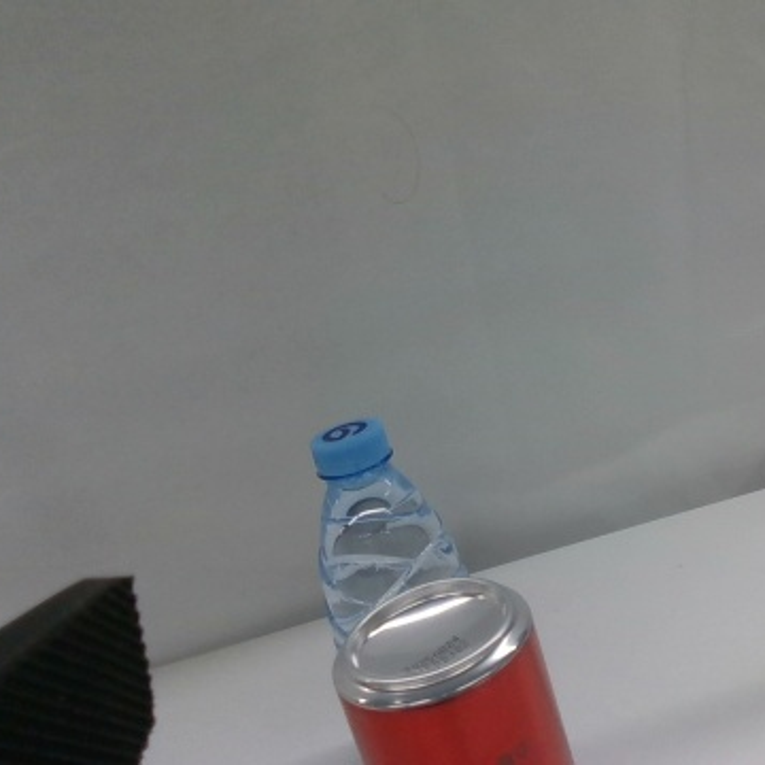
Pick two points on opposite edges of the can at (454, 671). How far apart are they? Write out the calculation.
True span: about 6.8 cm
Edge pixels: (334, 671), (547, 671)
Span in pixels = 547 - 334 = 213 px
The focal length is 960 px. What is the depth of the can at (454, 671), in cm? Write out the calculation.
Depth = focal length * true span / span in pixels = 960 * 6.8 / 213 = 30.6 cm
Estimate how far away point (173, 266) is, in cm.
54.2
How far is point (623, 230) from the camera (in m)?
0.585
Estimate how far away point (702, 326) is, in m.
0.614
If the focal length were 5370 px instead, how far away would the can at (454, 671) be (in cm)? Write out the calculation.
Depth = focal length * true span / span in pixels = 5370 * 6.8 / 213 = 171.4 cm
